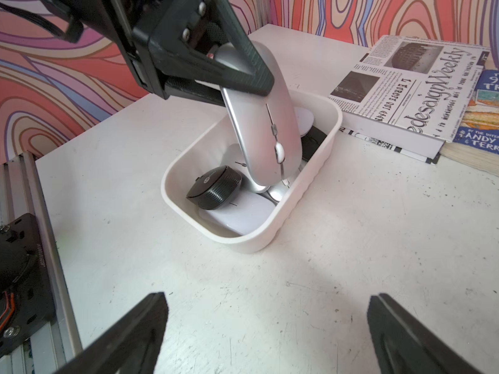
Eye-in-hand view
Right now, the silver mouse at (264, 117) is 13 cm from the gripper tips.
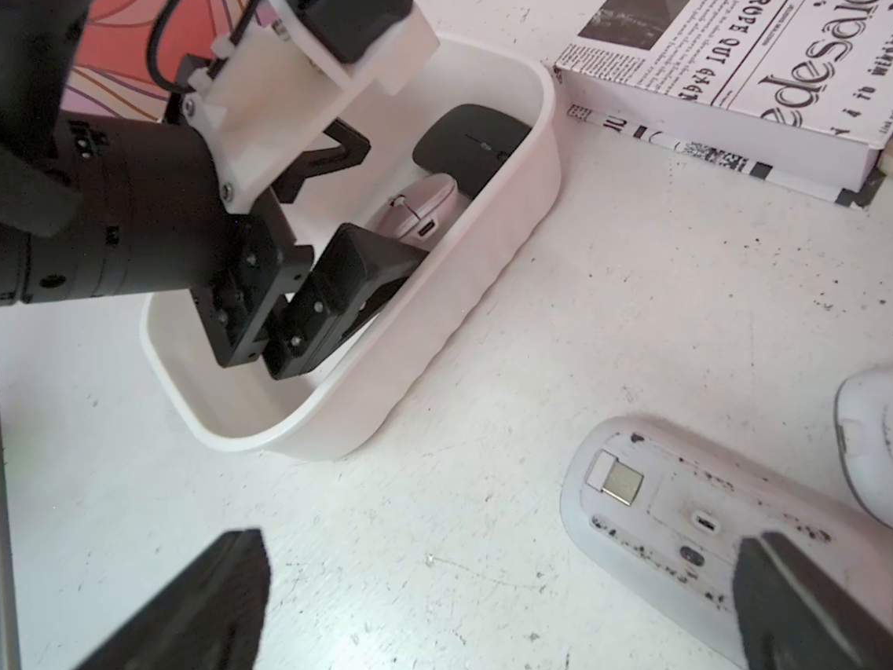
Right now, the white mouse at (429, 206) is 20 cm from the gripper tips.
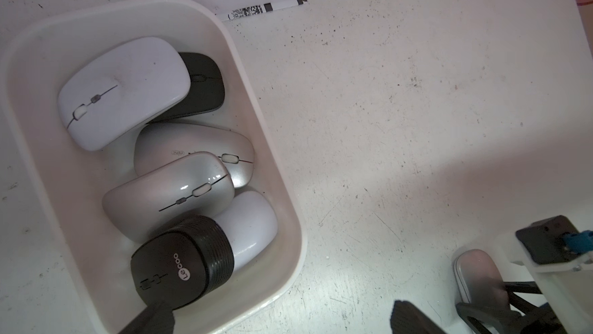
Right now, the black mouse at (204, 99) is 20 cm from the gripper tips.
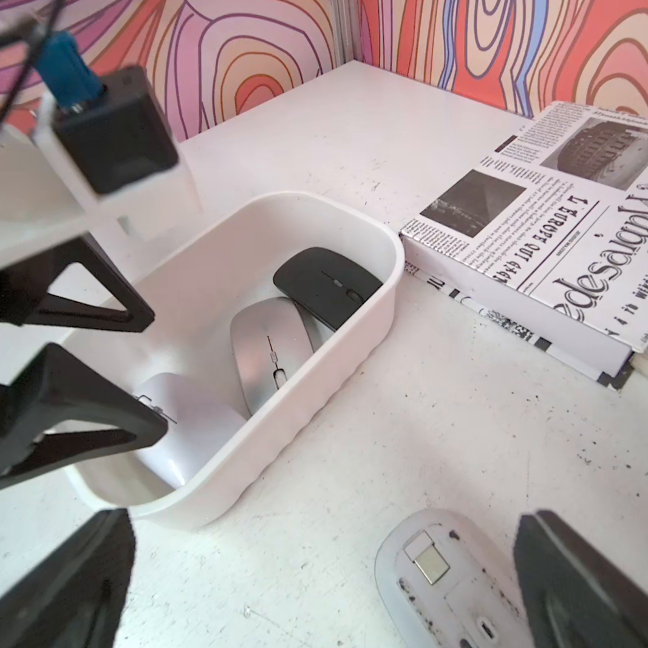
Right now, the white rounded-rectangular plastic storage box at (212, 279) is 31 cm from the gripper tips.
